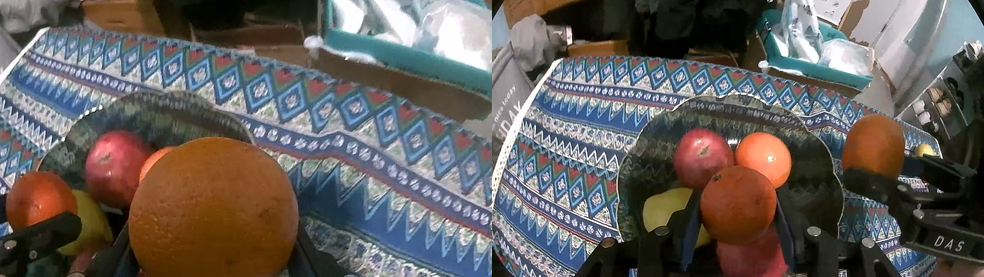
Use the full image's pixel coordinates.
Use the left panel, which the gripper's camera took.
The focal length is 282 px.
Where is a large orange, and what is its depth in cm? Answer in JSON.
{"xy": [212, 220], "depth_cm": 8.2}
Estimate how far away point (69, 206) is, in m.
0.150
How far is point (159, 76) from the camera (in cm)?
32.9
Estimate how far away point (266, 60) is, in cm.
29.5
